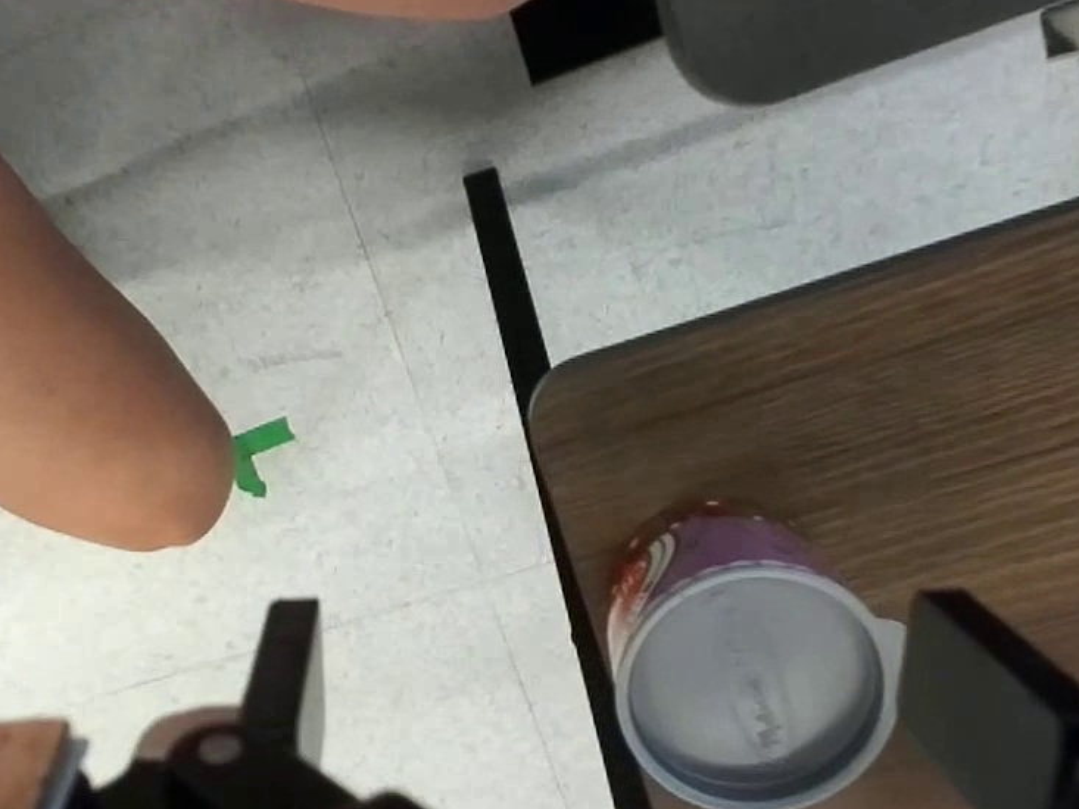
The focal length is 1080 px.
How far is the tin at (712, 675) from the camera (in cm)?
23.3
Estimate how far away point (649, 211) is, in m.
0.917
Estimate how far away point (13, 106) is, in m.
0.963
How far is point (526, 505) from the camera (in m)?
1.009
